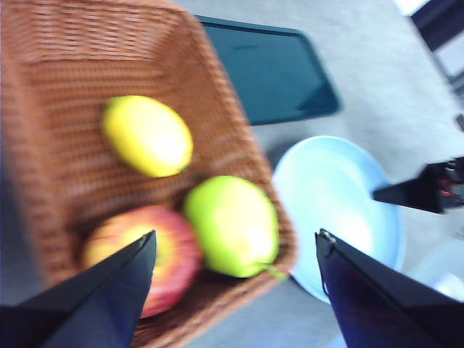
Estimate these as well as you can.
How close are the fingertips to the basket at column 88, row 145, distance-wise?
21.5 centimetres.
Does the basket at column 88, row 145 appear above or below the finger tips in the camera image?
Above.
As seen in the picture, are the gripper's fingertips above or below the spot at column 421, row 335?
Above.
